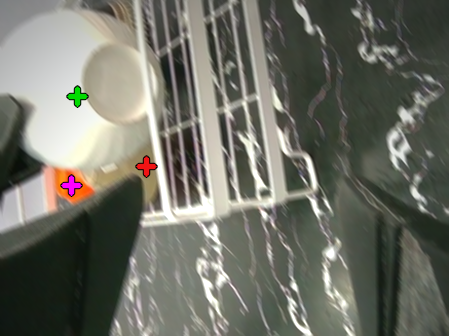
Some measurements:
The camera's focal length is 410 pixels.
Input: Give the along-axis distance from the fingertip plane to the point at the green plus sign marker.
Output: 9.8 cm
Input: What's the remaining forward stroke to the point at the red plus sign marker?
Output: 17.3 cm
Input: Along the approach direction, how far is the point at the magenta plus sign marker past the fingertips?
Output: 19.0 cm
